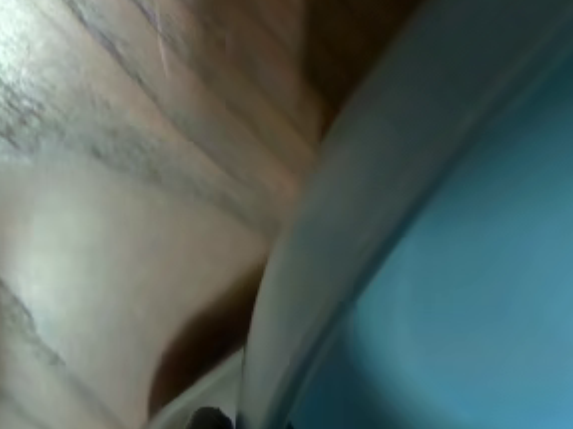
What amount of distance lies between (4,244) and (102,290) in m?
0.024

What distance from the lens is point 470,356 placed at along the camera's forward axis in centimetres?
15.6

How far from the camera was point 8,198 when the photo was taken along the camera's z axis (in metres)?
0.130

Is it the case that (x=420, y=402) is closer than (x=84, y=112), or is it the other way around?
(x=84, y=112)

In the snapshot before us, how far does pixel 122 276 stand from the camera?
0.144 meters

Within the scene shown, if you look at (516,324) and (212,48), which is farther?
(516,324)

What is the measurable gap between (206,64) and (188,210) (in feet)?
0.105

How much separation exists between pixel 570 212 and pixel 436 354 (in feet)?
0.140

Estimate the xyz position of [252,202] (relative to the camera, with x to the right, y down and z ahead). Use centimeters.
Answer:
(-0.8, -0.3, 13.9)

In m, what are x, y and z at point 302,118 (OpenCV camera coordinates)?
(0.003, -0.019, 0.131)

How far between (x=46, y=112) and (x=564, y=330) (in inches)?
4.98

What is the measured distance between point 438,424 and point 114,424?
0.082 m

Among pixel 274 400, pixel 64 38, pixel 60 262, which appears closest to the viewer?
pixel 274 400

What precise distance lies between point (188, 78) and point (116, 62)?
14mm

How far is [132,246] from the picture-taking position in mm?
140

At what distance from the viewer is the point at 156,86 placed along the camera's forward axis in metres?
0.124

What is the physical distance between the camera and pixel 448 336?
15.0 centimetres

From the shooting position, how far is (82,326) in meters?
0.149

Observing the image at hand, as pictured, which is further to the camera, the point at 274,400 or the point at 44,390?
the point at 44,390

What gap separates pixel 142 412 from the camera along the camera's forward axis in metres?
0.165

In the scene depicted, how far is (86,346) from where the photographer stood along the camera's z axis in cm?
15.2

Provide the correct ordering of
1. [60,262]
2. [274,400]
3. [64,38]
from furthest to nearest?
[60,262] → [64,38] → [274,400]

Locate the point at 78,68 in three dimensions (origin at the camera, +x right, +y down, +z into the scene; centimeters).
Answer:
(-3.9, -2.8, 12.0)
